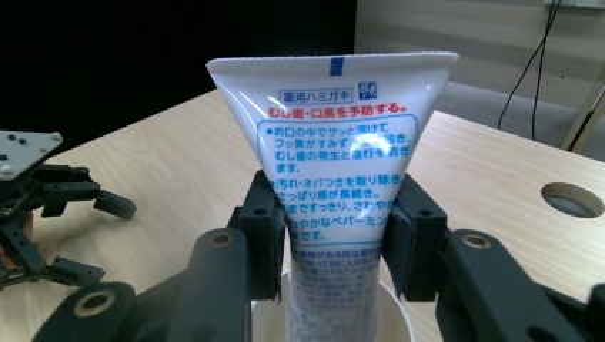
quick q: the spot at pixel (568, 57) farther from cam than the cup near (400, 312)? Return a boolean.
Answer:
true
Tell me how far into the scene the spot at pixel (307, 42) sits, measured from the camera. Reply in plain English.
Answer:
About 121.1 cm.
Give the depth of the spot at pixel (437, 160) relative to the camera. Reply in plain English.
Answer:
37.0 cm or so.
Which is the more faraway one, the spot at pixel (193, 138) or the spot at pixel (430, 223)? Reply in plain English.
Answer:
The spot at pixel (193, 138) sits farther back.
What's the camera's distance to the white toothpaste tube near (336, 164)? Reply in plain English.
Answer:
It's about 7.8 cm away.
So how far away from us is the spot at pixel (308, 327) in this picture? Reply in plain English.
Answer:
The camera is 9.0 cm from the spot at pixel (308, 327).
